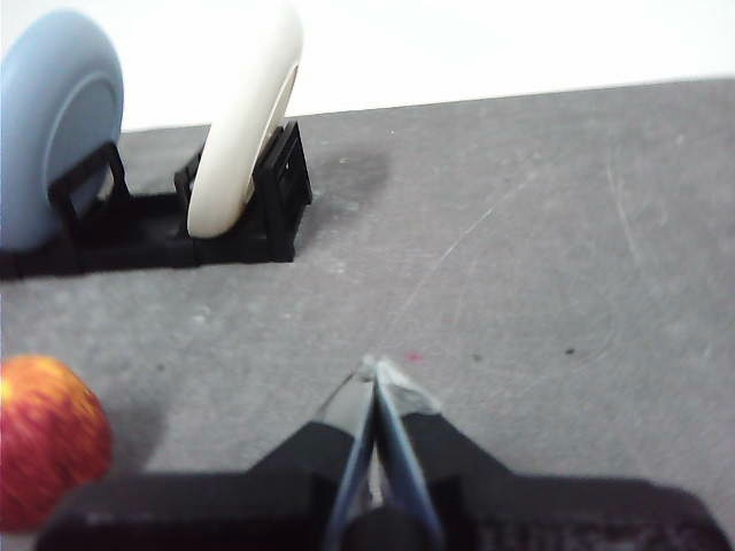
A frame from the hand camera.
1. To get the light blue plate at <62, 75> out of the picture by the shortest sideways route, do I slide it left or right? Format: JSON
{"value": "left"}
2. Sorting detections by x ascending, would the apple come after or before an object sitting exactly at the image centre? Format: JSON
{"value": "before"}
3. If the apple were removed, would the number of items to the right of the gripper, from the camera's view, go down? Format: JSON
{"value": "no"}
4. If the light blue plate at <62, 75> were nudged toward the picture's centre line, which way would it travel, right or left? Format: JSON
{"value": "right"}
